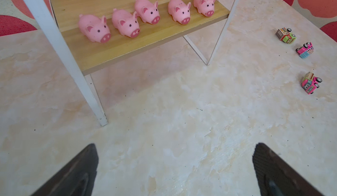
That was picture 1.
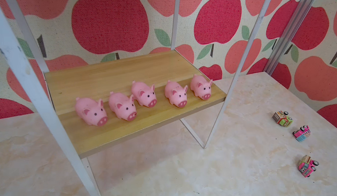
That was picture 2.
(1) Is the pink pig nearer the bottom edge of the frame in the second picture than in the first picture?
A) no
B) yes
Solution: B) yes
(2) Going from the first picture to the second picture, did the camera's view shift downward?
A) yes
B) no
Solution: B) no
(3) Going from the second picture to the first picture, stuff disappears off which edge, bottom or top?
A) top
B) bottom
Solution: A) top
